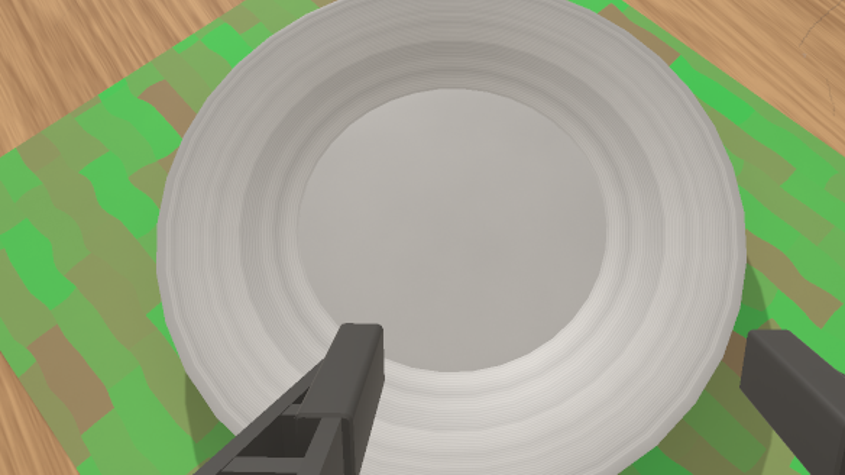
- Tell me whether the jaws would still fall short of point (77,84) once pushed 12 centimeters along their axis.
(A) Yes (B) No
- A
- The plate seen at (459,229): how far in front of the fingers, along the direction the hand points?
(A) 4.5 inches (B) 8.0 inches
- A
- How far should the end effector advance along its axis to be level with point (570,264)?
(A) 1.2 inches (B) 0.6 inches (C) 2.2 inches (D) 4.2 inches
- D
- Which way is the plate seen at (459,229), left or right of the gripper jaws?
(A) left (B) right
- A
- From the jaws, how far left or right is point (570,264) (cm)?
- 2.0 centimeters to the right
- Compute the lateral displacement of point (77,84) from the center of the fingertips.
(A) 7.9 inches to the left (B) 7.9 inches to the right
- A
